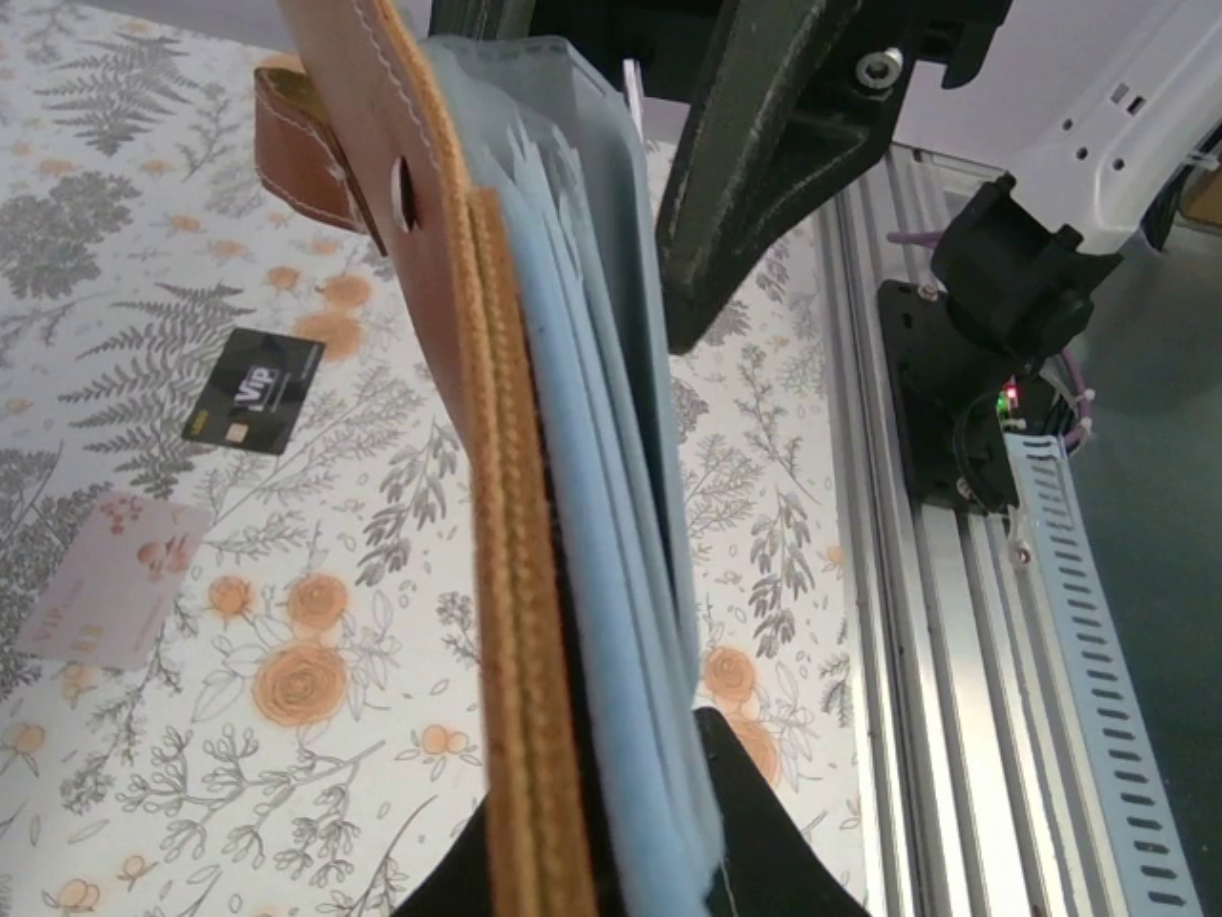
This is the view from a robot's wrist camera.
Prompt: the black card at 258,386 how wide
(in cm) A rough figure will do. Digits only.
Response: 5

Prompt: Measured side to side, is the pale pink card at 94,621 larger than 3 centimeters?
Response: yes

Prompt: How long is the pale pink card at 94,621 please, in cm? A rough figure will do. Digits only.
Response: 8

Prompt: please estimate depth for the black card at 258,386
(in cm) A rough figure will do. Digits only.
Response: 46

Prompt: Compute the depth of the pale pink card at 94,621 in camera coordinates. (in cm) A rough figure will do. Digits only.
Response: 36

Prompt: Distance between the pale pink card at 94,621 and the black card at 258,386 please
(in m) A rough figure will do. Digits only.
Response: 0.15

